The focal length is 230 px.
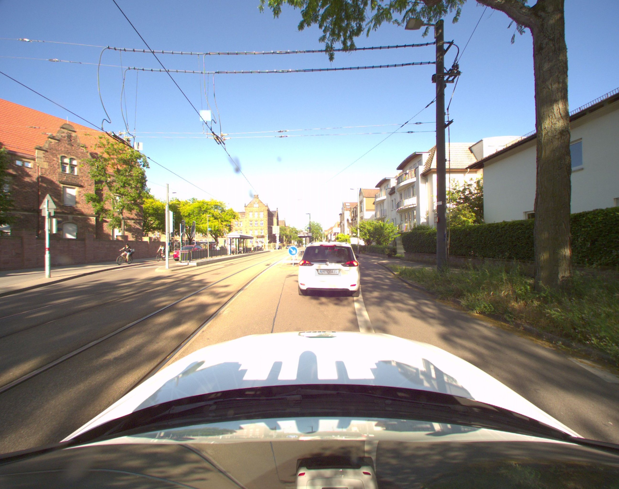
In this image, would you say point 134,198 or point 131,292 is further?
point 134,198

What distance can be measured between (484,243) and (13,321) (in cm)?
1528

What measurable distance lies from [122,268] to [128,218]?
24.9 metres

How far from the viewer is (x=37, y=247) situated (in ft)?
52.5

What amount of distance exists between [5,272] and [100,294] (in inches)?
482

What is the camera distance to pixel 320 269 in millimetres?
6388

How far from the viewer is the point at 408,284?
9.06 meters

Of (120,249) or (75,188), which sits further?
(75,188)

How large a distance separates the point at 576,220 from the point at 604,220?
65cm

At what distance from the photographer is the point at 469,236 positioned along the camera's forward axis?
11392 mm

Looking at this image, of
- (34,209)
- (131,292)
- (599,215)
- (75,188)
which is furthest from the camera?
(75,188)

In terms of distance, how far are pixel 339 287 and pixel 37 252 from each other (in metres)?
22.2

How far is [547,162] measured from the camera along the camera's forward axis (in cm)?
455

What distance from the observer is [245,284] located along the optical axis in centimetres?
929

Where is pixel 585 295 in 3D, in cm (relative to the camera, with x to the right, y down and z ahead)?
(509, 97, 434)

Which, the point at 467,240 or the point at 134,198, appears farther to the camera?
the point at 134,198

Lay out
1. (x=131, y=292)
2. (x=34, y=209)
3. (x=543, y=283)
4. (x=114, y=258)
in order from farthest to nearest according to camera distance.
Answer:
(x=34, y=209)
(x=114, y=258)
(x=131, y=292)
(x=543, y=283)

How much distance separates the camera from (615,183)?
9.78 metres

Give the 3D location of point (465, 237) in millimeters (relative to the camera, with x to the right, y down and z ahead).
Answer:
(7678, -290, 11756)

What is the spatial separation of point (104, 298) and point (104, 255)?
20.3m

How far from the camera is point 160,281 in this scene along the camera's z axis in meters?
10.5

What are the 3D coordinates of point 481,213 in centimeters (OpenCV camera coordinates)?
(1231, -213, 1700)

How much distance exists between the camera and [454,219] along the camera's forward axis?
17.7m
